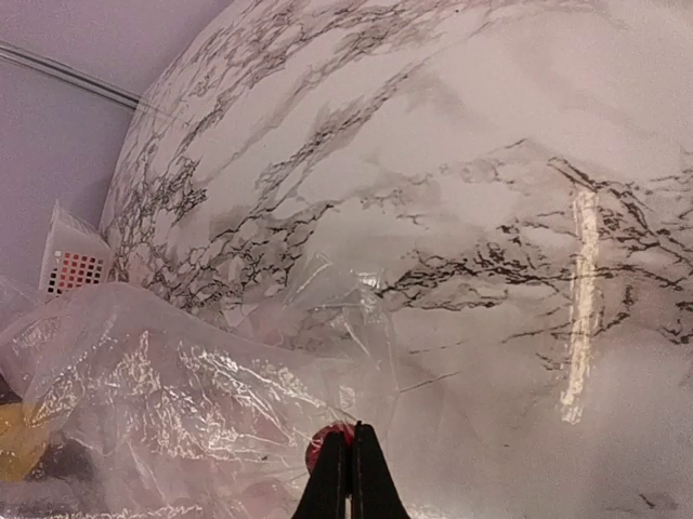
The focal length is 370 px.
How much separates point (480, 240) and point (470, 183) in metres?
0.023

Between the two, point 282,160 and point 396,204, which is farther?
point 282,160

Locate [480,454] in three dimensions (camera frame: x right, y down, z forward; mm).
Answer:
(48, 66, 106)

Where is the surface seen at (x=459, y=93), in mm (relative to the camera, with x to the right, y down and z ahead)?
(53, -70, 145)

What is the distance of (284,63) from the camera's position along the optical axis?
0.851ft

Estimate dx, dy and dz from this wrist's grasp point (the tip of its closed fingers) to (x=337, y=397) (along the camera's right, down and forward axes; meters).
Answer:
(-0.001, 0.008, 0.057)

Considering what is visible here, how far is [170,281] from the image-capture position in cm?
30.7

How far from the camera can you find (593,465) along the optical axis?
0.080m

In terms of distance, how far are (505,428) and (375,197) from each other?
10.9cm

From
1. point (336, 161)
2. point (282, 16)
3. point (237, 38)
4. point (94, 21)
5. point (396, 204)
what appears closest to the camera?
point (396, 204)

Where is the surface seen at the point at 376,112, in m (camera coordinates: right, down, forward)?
(0.020, -0.072, 0.178)

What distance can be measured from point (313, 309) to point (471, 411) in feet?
0.289

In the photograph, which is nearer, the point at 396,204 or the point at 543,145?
the point at 543,145

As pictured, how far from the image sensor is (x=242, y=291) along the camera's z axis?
22.2 centimetres

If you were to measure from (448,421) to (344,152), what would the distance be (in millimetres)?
135

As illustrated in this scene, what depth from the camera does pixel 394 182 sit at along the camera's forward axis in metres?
0.160

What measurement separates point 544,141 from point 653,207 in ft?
0.151

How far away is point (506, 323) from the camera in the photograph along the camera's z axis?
11.3 centimetres

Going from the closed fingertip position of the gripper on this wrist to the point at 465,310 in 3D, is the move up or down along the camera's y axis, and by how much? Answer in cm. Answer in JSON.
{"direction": "up", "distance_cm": 3.3}

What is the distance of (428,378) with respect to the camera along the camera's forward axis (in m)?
0.127

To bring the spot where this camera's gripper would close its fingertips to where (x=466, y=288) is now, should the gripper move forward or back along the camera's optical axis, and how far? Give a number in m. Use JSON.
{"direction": "forward", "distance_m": 0.032}

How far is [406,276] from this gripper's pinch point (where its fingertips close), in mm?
72

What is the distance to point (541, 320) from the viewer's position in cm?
10.5

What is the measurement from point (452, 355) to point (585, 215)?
6.6cm

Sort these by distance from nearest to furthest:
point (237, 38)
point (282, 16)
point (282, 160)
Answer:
point (282, 160), point (282, 16), point (237, 38)

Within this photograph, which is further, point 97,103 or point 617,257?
point 97,103

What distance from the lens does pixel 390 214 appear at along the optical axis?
0.157m
